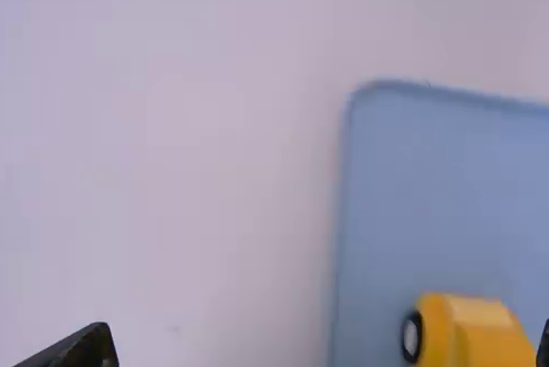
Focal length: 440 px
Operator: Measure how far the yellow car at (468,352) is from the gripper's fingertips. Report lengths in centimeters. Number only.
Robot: 12.5
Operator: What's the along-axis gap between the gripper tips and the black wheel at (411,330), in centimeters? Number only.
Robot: 11.1
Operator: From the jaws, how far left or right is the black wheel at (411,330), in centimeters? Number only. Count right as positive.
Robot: 4.6
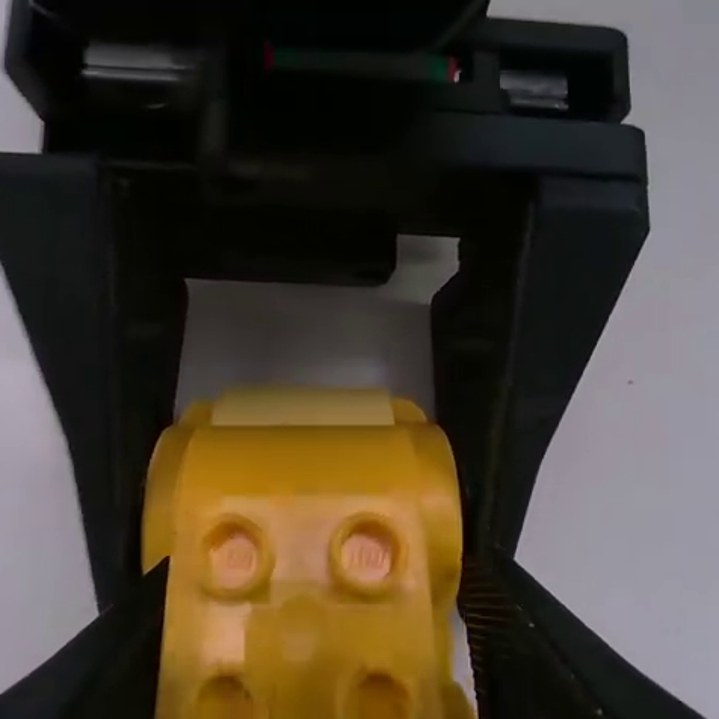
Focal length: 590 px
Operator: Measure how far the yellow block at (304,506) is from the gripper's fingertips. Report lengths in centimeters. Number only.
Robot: 2.1
